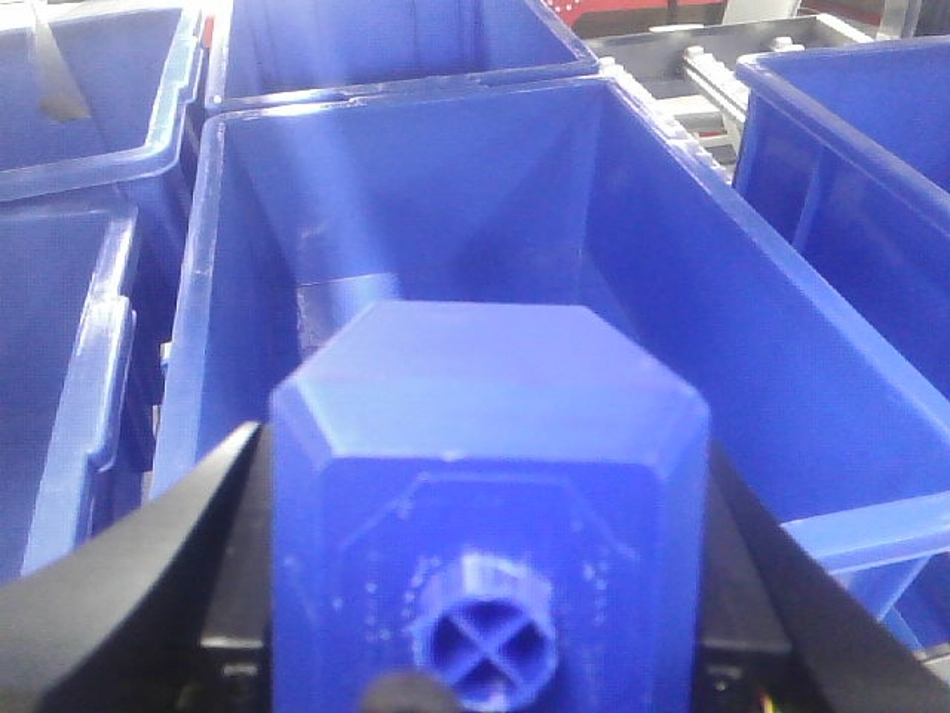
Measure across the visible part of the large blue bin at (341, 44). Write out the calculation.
Physical size: about 34.1 cm
Opposite edges: (211, 58), (561, 23)
Apparent size = sqrt((561 - 211)^2 + (58 - 23)^2) = 352 px
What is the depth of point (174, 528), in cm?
8.2
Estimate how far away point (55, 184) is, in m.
0.49
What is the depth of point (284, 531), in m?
0.07
